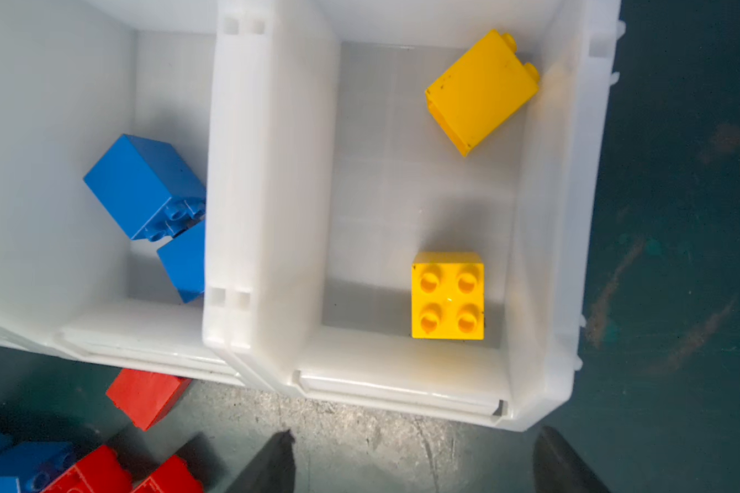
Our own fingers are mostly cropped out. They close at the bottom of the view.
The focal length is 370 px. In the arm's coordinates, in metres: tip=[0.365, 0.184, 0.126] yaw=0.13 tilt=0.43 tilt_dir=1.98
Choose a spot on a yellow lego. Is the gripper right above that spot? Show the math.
Yellow lego: pixel (482, 90)
Going straight down, the gripper lands at: (426, 329)
Error right in the image ~ 0.026 m
Error up in the image ~ 0.109 m
Image right, in the arm's axes = (cos(yaw), sin(yaw)) = (cos(0.13), sin(0.13)) = (0.992, 0.130)
Image up, in the arm's axes = (-sin(yaw), cos(yaw)) = (-0.130, 0.992)
Move = error right * image right + error up * image up = 0.026 * (0.992, 0.130) + 0.109 * (-0.130, 0.992) = (0.012, 0.112) m
Target = tip + move = (0.365, 0.184) + (0.012, 0.112) = (0.377, 0.296) m
Length of the move = sqrt(0.012**2 + 0.112**2) = 0.113 m
Lined up (within 0.02 m)? 0.113 >= 0.02, so no
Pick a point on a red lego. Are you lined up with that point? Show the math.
Red lego: pixel (88, 490)
Going straight down, the gripper lands at: (426, 329)
Error right in the image ~ -0.201 m
Error up in the image ~ -0.094 m
Image right, in the arm's axes = (cos(yaw), sin(yaw)) = (cos(0.13), sin(0.13)) = (0.992, 0.130)
Image up, in the arm's axes = (-sin(yaw), cos(yaw)) = (-0.130, 0.992)
Move = error right * image right + error up * image up = -0.201 * (0.992, 0.130) + (-0.094) * (-0.130, 0.992) = (-0.187, -0.119) m
Target = tip + move = (0.365, 0.184) + (-0.187, -0.119) = (0.178, 0.065) m
Length of the move = sqrt((-0.187)**2 + (-0.119)**2) = 0.222 m
Lined up (within 0.02 m)? 0.222 >= 0.02, so no
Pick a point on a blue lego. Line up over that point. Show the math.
Blue lego: pixel (143, 182)
Going straight down, the gripper lands at: (426, 329)
Error right in the image ~ -0.137 m
Error up in the image ~ 0.074 m
Image right, in the arm's axes = (cos(yaw), sin(yaw)) = (cos(0.13), sin(0.13)) = (0.992, 0.130)
Image up, in the arm's axes = (-sin(yaw), cos(yaw)) = (-0.130, 0.992)
Move = error right * image right + error up * image up = -0.137 * (0.992, 0.130) + 0.074 * (-0.130, 0.992) = (-0.146, 0.056) m
Target = tip + move = (0.365, 0.184) + (-0.146, 0.056) = (0.219, 0.240) m
Length of the move = sqrt((-0.146)**2 + 0.056**2) = 0.156 m
Already lined up (within 0.02 m)? 0.156 >= 0.02, so no
